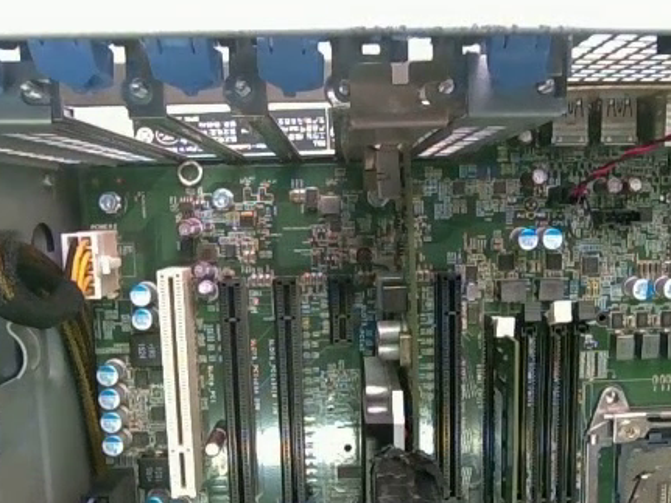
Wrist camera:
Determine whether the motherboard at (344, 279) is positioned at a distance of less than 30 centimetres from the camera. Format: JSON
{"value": true}

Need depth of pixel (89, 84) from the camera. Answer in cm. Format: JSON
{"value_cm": 11.9}

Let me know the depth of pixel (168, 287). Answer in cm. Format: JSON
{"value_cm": 22.3}

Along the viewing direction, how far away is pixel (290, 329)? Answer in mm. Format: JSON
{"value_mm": 234}

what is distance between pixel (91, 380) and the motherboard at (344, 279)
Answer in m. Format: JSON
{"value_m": 0.104}

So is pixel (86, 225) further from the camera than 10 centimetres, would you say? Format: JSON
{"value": true}

